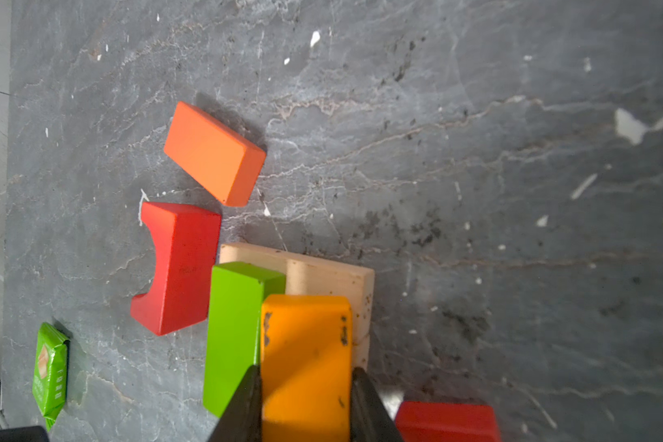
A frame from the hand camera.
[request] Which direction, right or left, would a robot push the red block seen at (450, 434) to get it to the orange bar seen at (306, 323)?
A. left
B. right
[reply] A.
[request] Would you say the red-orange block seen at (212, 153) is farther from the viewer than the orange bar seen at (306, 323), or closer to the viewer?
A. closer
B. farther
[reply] B.
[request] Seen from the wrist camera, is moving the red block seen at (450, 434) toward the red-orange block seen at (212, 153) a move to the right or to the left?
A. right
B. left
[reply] B.
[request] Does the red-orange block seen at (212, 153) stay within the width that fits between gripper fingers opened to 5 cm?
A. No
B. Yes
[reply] B.
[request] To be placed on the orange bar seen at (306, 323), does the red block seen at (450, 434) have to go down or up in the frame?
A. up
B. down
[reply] A.
